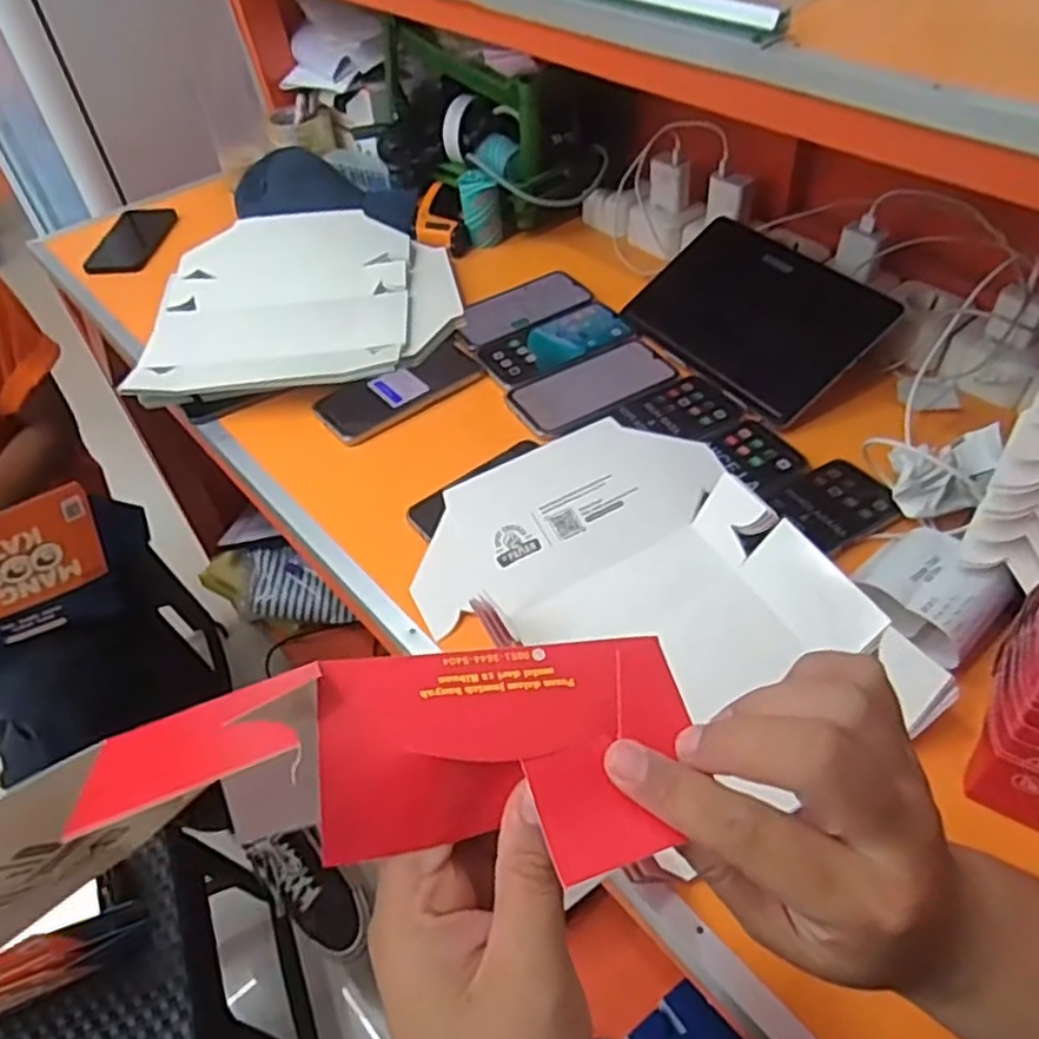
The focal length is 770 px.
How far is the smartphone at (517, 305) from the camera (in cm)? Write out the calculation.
Edges: (458, 333), (579, 284)
Physical size across the line of sight ~ 15.4 cm
Apparent size = sqrt((579 - 458)**2 + (333 - 284)**2) = 131 px
Distance = focal length * physical size / apparent size = 770 * 15.4 / 131 = 90.5 cm
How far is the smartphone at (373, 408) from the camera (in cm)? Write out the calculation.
Edges: (326, 426), (469, 355)
Physical size across the line of sight ~ 16.6 cm
Apparent size = sqrt((469 - 326)**2 + (426 - 355)**2) = 160 px
Distance = focal length * physical size / apparent size = 770 * 16.6 / 160 = 79.9 cm
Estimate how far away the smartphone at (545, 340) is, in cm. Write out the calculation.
Edges: (486, 371), (619, 316)
Physical size across the line of sight ~ 15.8 cm
Apparent size = sqrt((619 - 486)**2 + (371 - 316)**2) = 144 px
Distance = focal length * physical size / apparent size = 770 * 15.8 / 144 = 84.5 cm
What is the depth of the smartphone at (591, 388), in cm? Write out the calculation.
Edges: (522, 418), (664, 359)
Physical size across the line of sight ~ 15.9 cm
Apparent size = sqrt((664 - 522)**2 + (418 - 359)**2) = 154 px
Distance = focal length * physical size / apparent size = 770 * 15.9 / 154 = 79.5 cm
